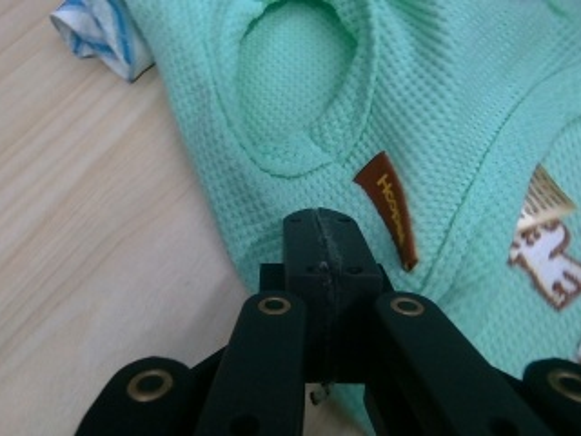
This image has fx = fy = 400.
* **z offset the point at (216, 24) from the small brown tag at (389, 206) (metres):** 0.033
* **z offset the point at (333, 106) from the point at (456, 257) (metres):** 0.024
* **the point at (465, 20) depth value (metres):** 0.126
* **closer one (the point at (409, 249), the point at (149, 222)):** point at (409, 249)
